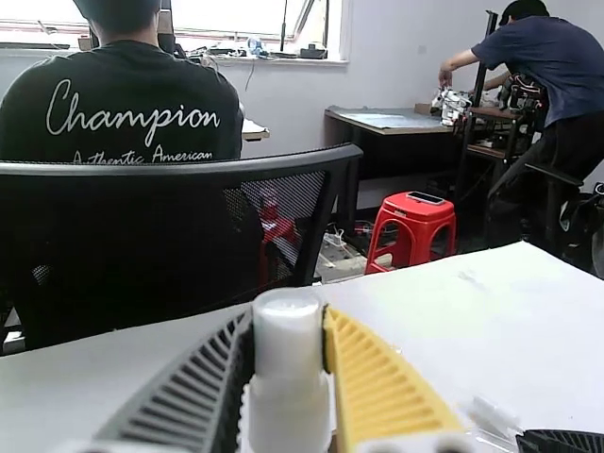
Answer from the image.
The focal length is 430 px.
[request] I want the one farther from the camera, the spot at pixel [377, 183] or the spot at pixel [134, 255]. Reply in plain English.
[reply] The spot at pixel [377, 183], I'd say.
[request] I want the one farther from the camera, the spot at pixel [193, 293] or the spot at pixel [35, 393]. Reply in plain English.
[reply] The spot at pixel [193, 293], I'd say.
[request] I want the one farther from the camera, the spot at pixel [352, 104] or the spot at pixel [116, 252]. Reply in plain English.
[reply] The spot at pixel [352, 104], I'd say.
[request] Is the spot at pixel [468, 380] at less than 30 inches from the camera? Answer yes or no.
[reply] yes
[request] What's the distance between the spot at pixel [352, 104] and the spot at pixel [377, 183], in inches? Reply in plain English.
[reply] I'd say 20.1 inches.
